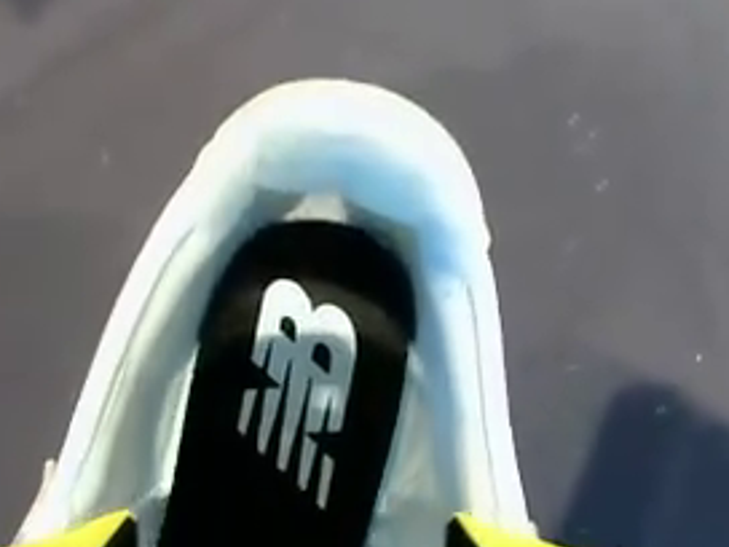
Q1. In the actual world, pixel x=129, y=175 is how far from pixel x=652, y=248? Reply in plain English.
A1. Straight line: 223 millimeters.

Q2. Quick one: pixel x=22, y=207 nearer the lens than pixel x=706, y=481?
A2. Yes

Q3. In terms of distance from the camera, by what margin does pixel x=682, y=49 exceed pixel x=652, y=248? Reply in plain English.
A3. Pixel x=682, y=49 sits 40 millimeters further back.

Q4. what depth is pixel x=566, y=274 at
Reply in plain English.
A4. Roughly 221 millimeters from the viewpoint.

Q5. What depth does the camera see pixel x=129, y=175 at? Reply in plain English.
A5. 197 millimeters or so.

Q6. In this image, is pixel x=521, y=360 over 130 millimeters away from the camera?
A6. Yes

